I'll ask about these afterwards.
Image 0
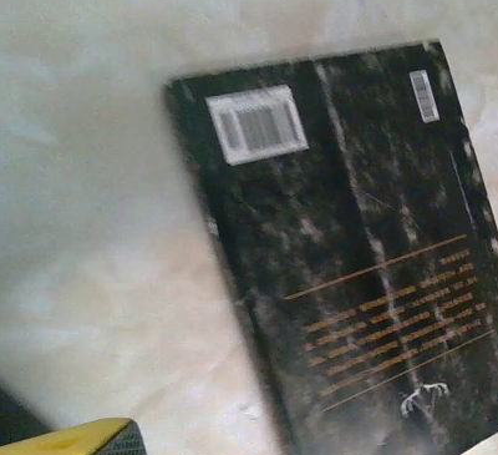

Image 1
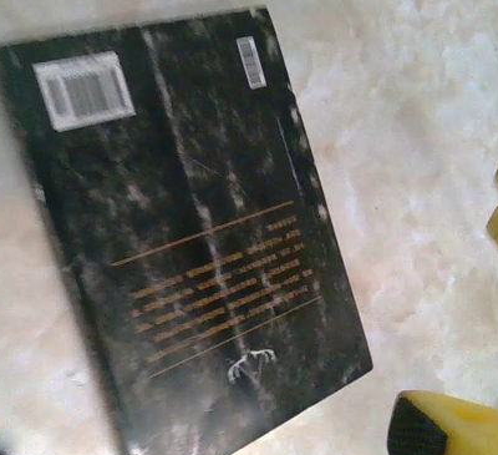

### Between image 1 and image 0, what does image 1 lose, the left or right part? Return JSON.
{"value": "left"}

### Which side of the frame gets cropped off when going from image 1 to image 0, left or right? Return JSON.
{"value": "right"}

